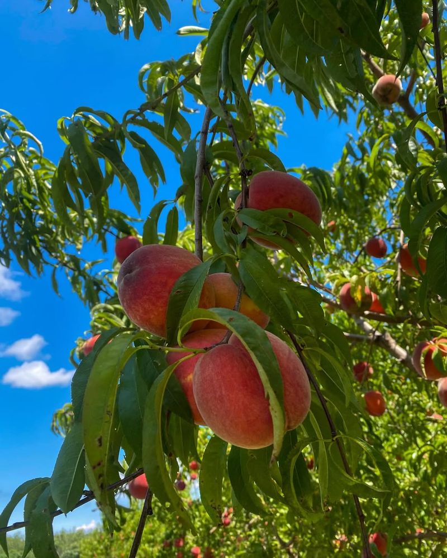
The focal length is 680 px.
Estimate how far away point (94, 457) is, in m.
0.405
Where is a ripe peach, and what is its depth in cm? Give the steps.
Location: (246, 393)
Opposite edges: (194, 388), (309, 398)
Size in pixels = √((309 - 194)² + (398 - 388)²) = 115 px
Real size ≈ 7.5 cm
Distance from the camera = focal length × real size / size in pixels = 680 × 7.5 / 115 = 44.3 cm
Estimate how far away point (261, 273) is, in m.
0.460
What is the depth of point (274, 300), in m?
0.454
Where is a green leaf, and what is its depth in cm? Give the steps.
Location: (104, 419)
Opposite edges: (109, 520), (119, 334)
Size in pixels = √((119 - 109)² + (520 - 334)²) = 186 px
Real size ≈ 11.4 cm
Distance from the camera = focal length × real size / size in pixels = 680 × 11.4 / 186 = 41.7 cm
